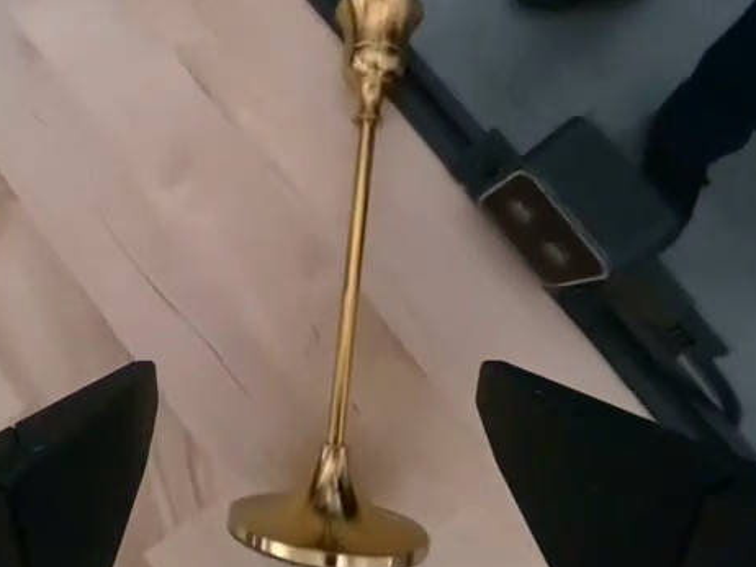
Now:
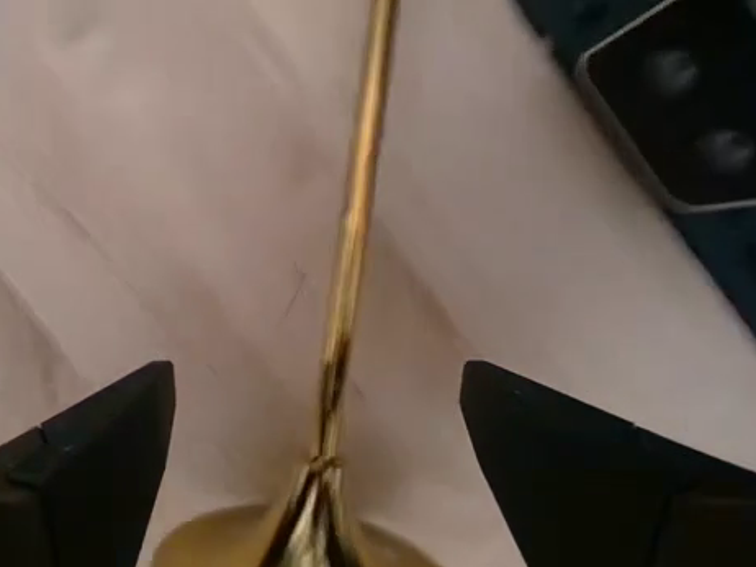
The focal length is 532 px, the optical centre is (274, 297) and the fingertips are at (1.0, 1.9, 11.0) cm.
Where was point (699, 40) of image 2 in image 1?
[529, 196]
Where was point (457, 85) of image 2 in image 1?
[410, 213]
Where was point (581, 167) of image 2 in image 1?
[490, 260]
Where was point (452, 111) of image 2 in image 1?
[408, 228]
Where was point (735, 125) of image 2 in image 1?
[555, 240]
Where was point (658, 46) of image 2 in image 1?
[512, 196]
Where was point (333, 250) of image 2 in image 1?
[337, 317]
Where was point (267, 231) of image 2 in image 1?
[293, 303]
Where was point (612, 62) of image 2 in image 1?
[494, 203]
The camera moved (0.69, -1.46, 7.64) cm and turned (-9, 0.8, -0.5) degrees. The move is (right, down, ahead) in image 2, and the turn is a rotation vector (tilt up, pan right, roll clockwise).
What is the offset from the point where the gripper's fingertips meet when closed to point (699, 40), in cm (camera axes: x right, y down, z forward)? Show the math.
Match in image 1: (529, 196)
Lens distortion: small
Corrected for the turn = (529, 196) rotated by (9, -0.8, 0.5) degrees = (532, 109)
Parallax in x = 532 - 699 = -167 px
Pixels from centre = 532 - 274 = 258 px
Depth = (focal length × move right - pixels from centre × move ahead) / parallax = (532 × 0.69 - 258 × 7.64) / (-167) = (367.08 - 1971.12) / (-167) = -1604.04 / (-167) = 9.6 cm
Right of the camera ≈ 7.8 cm
Down from the camera ≈ -4.7 cm
Offset = (right, down, depth) - fingertips = (7.8, -4.7, 9.6) - (1.0, 1.9, 11.0) = (6.8, -6.6, -1.4) cm
Between the fingers? no
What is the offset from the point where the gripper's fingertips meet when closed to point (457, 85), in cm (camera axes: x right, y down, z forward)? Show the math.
Match in image 1: (410, 213)
Lens distortion: small
Corrected for the turn = (410, 213) rotated by (9, -0.8, 0.5) degrees = (408, 126)
Parallax in x = 408 - 457 = -49 px
Pixels from centre = 408 - 274 = 134 px
Depth = (focal length × move right - pixels from centre × move ahead) / parallax = (532 × 0.69 - 134 × 7.64) / (-49) = (367.08 - 1023.76) / (-49) = -656.68 / (-49) = 13.4 cm
Right of the camera = (x - centre x) × depth / focal length = (457 - 274) × 13.4 / 532 = 4.6 cm
Down from the camera = (y - centre y) × depth / focal length = (85 - 297) × 13.4 / 532 = -5.3 cm
Offset = (right, down, depth) - fingertips = (4.6, -5.3, 13.4) - (1.0, 1.9, 11.0) = (3.6, -7.2, 2.4) cm
Between the fingers? no
